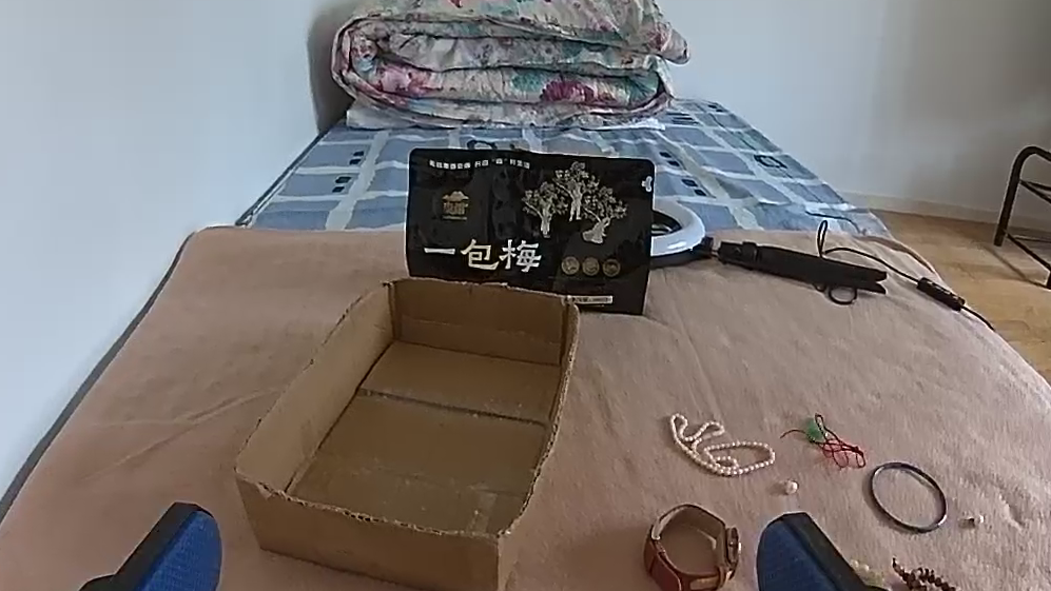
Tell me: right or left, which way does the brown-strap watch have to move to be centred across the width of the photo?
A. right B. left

B. left

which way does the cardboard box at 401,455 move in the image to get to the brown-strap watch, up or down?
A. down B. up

A. down

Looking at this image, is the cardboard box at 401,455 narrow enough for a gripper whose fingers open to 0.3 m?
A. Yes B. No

A. Yes

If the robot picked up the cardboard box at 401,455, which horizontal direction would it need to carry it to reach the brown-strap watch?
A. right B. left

A. right

